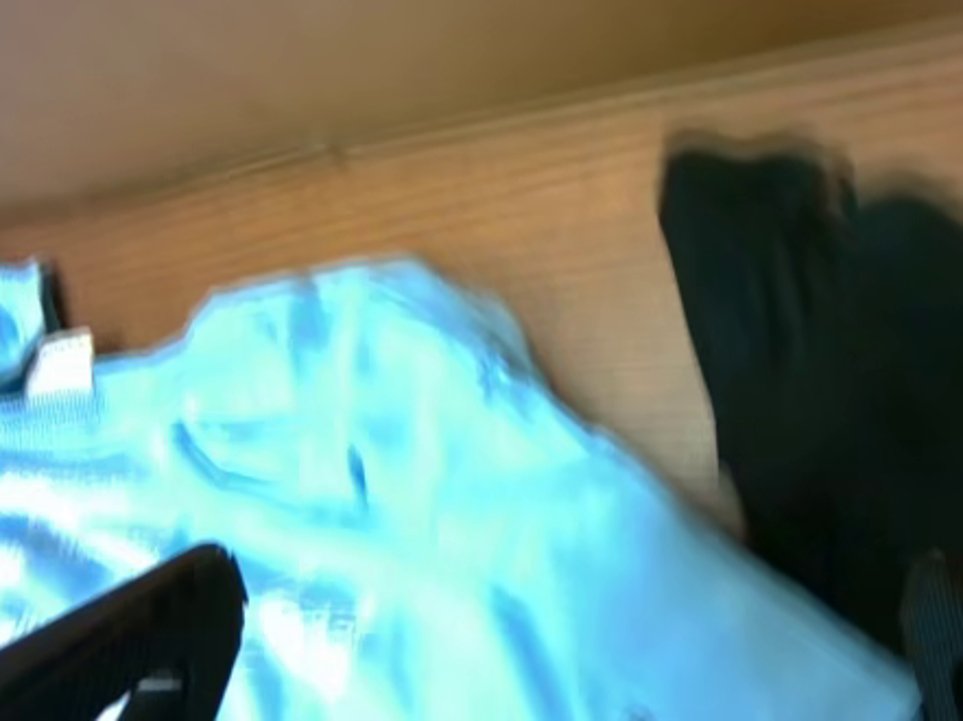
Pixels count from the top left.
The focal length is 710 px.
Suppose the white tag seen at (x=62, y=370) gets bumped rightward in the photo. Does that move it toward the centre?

Yes

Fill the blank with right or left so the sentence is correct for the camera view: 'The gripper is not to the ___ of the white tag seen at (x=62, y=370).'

Left

